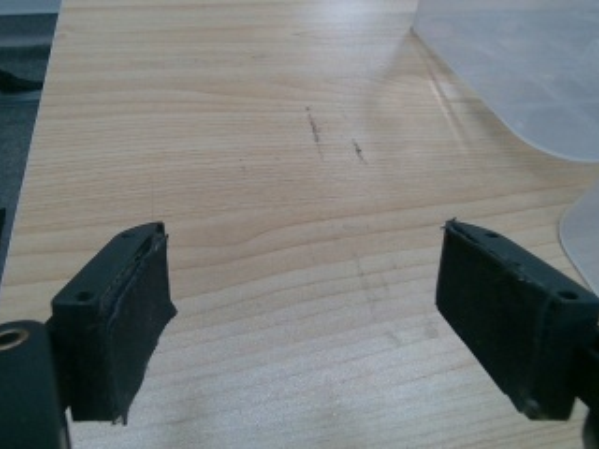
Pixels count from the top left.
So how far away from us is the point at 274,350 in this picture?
0.154 m.
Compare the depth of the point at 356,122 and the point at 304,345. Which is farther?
The point at 356,122.
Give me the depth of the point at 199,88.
0.238 m.
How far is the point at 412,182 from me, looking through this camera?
0.216 m.
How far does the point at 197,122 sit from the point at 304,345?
0.134 m.
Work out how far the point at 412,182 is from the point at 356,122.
0.050 m.
